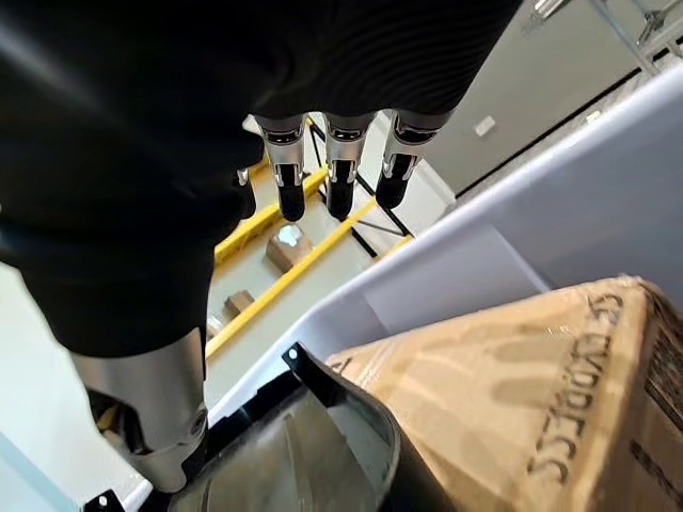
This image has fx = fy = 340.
Find the depth of point (400,255).
28.6 cm.
What's the camera's distance to point (351,76)?
6.9 cm.
How distant is point (400,255) from point (645,181)?
15.9 cm.
Does point (313,373) lie beyond 40 cm of the camera? Write 1 for yes and 0 for no.
0
